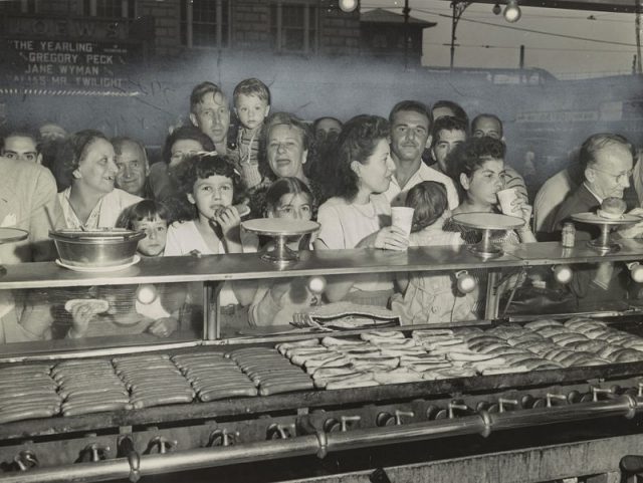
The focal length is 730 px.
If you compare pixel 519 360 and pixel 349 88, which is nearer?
pixel 519 360

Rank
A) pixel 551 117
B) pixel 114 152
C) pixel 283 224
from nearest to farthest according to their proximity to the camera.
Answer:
pixel 283 224, pixel 114 152, pixel 551 117

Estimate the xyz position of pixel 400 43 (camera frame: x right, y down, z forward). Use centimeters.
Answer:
(67, -167, 616)

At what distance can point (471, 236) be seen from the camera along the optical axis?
5984 mm

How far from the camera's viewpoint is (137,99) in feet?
17.7

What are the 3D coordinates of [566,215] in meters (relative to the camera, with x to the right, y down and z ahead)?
(2.24, -0.24, 6.69)

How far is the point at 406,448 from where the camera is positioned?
4.04 m

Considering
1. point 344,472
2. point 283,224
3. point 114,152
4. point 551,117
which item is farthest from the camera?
point 551,117

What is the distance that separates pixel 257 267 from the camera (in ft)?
14.8

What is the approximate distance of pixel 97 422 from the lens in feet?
11.8

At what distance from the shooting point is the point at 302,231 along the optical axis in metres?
4.41

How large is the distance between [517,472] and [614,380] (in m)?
1.12

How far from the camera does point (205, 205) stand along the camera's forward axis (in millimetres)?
5555

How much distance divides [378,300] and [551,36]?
3.03 metres

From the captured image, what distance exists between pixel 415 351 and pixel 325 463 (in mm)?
1133

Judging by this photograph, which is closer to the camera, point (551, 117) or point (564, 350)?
point (564, 350)

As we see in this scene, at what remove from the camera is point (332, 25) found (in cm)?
593

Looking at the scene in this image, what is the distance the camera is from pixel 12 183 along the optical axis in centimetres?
514

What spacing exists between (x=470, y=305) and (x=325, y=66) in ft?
7.36

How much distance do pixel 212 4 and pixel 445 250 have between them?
2557mm

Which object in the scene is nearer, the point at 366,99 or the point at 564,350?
the point at 564,350

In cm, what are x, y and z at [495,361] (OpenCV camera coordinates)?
(109, 75, 457)

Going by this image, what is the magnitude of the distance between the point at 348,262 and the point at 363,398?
99 centimetres
